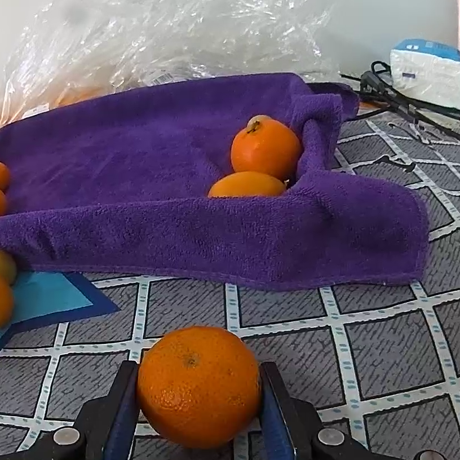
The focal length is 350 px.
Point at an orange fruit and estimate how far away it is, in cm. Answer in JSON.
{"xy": [196, 388], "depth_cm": 9.7}
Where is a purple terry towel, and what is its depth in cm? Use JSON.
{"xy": [111, 177], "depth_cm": 24.8}
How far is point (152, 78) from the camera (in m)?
0.324
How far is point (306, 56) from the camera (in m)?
0.324
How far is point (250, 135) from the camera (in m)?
0.182
